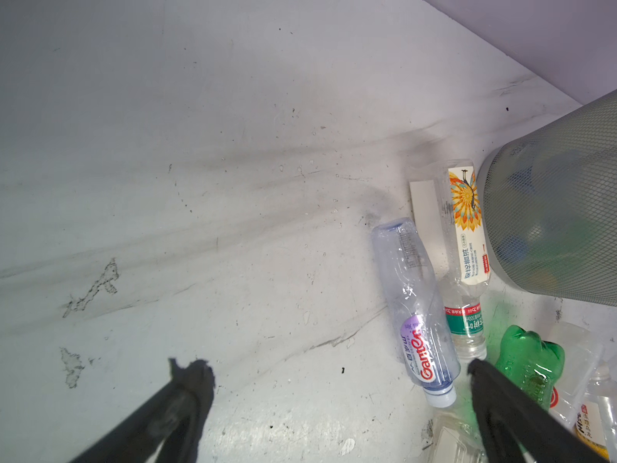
If the gripper closed right now aiming at the purple-labelled bottle @ 405,267, on which side of the gripper, from the camera's view, would the purple-labelled bottle @ 405,267 be left behind, right or left?
right
Suppose someone at the camera is told the purple-labelled bottle @ 405,267 is rightward of the green bottle @ 531,359. Were they told the truth?
no
